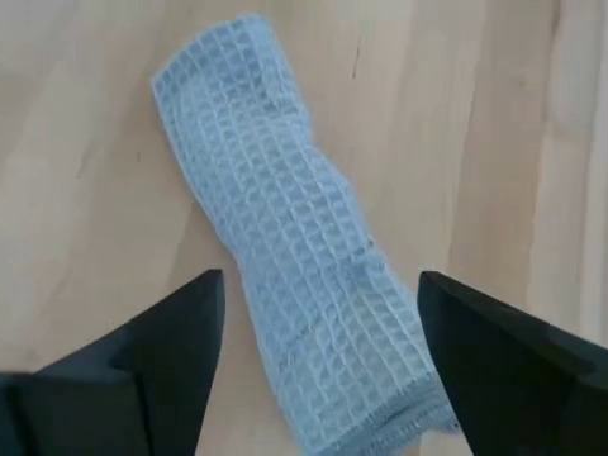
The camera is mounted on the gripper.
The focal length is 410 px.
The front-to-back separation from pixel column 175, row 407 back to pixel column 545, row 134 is 18.6 cm.
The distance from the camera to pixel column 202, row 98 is 18.9 cm.
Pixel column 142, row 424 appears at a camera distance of 6.2 cm.
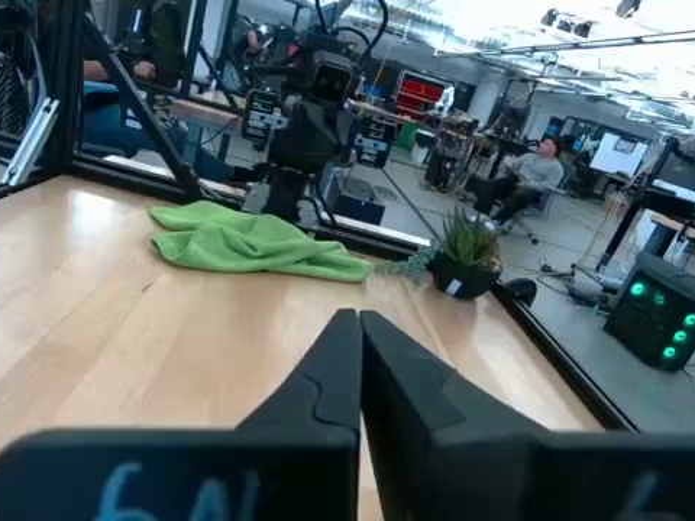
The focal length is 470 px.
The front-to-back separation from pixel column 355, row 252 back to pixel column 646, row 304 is 253.4 cm.
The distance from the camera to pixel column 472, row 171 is 516.5 cm.
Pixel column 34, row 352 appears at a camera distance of 32.5 cm.
